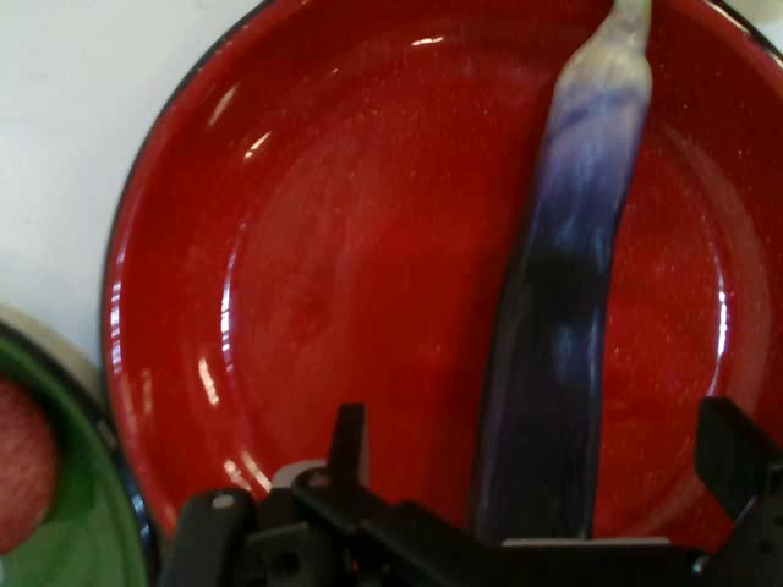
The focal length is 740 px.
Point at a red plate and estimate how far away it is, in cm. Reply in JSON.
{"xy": [330, 180], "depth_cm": 27.6}
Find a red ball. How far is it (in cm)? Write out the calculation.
Position in the image: (28, 443)
Opposite edges: (29, 394), (29, 537)
Span in pixels = 537 - 394 = 143 px
Actual span ≈ 5.0 cm
Depth = focal length × actual span / span in pixels = 740 × 5.0 / 143 = 25.9 cm
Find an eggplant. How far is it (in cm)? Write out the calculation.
Position in the image: (540, 427)
Opposite edges: (509, 263), (609, 276)
Span in pixels = √((609 - 509)² + (276 - 263)²) = 101 px
Actual span ≈ 3.2 cm
Depth = focal length × actual span / span in pixels = 740 × 3.2 / 101 = 23.4 cm
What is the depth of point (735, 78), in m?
0.236
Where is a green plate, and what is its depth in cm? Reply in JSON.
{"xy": [93, 541], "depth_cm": 27.9}
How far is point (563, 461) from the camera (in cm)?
22.9
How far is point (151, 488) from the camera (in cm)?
25.0
